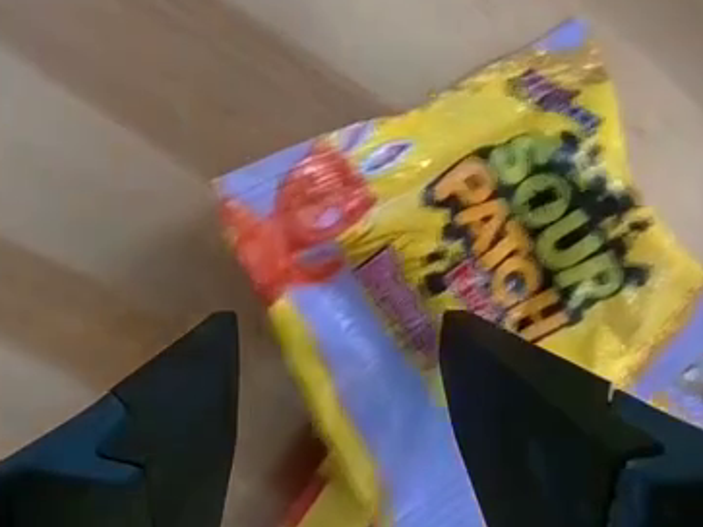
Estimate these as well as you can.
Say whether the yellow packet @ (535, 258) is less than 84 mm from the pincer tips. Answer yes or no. Yes.
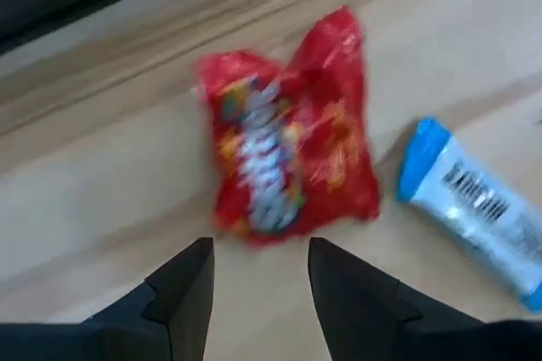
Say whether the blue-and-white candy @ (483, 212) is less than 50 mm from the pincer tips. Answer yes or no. No.
